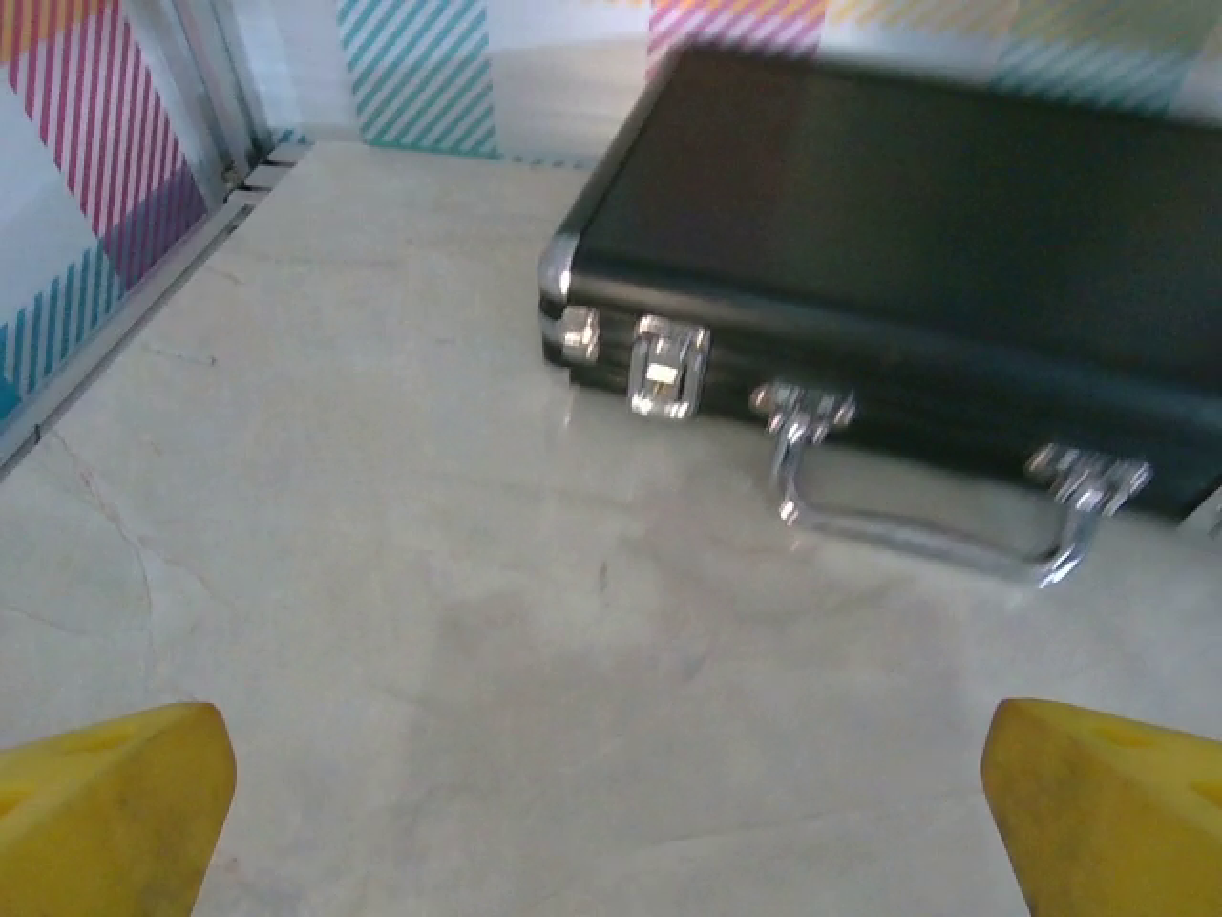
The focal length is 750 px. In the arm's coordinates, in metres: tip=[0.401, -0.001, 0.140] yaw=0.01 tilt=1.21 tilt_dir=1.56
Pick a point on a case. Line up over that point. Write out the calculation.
Case: at (917, 211)
Going straight down, the gripper lands: below the image
Error right in the image ≈ 0.121 m
Error up in the image ≈ 0.222 m
Image right, in the arm's axes = (cos(yaw), sin(yaw)) = (cos(0.01), sin(0.01)) = (1.000, 0.010)
Image up, in the arm's axes = (-sin(yaw), cos(yaw)) = (-0.010, 1.000)
Move = error right × image right + error up × image up = 0.121 × (1.000, 0.010) + 0.222 × (-0.010, 1.000) = (0.119, 0.223) m
Target = tip + move = (0.401, -0.001) + (0.119, 0.223) = (0.520, 0.222) m
Length of the move = √(0.119² + 0.223²) = 0.253 m
Lined up to begin with (within 0.02 m)? 0.253 ≥ 0.02, so no
